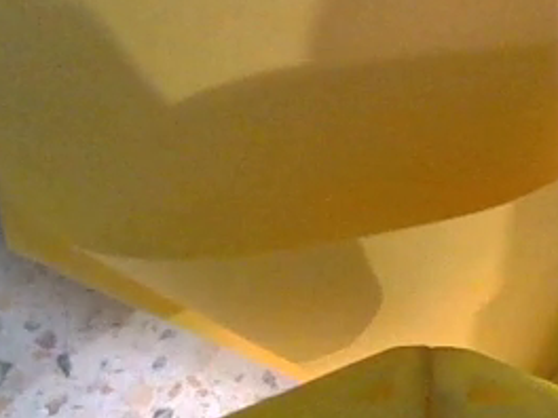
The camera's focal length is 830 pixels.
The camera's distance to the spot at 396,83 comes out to 11.2 cm.
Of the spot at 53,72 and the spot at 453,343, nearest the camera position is the spot at 53,72.
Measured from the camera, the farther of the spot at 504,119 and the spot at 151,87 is the spot at 504,119.
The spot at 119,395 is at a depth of 11.0 cm.
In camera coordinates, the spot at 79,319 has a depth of 10.4 cm.
